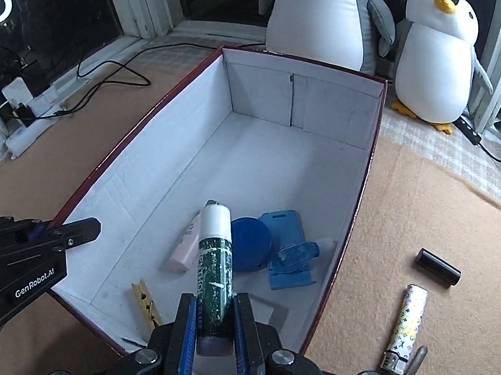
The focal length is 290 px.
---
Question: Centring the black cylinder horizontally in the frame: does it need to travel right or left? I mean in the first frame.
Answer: left

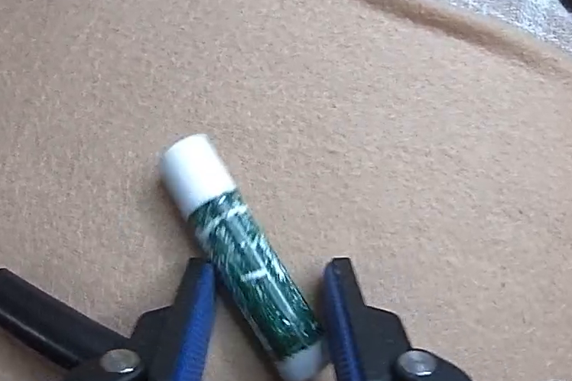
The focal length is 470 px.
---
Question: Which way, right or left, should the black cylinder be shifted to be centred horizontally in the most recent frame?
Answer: right

